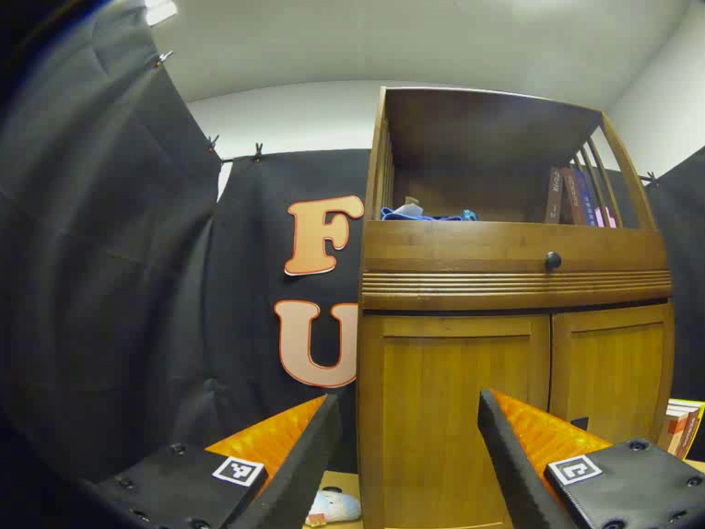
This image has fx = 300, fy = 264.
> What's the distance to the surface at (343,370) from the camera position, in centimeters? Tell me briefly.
The surface at (343,370) sits about 88.1 cm away.
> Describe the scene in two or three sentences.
A wooden cabinet with an open top shelf and closed doors stands in front of black fabric hung along the walls. Books and some blue cloth sit on the shelf, and large orange-edged letters are on the fabric to the left. Two gripper fingers with orange pads reach in from the bottom.
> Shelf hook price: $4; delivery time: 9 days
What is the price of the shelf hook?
$4
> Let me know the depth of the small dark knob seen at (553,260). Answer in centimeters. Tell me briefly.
Roughly 34.5 cm.
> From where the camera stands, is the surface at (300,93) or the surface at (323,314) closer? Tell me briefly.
The surface at (323,314), I think.
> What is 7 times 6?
42
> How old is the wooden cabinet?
Can't tell from the photo.
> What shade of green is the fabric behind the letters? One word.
Black
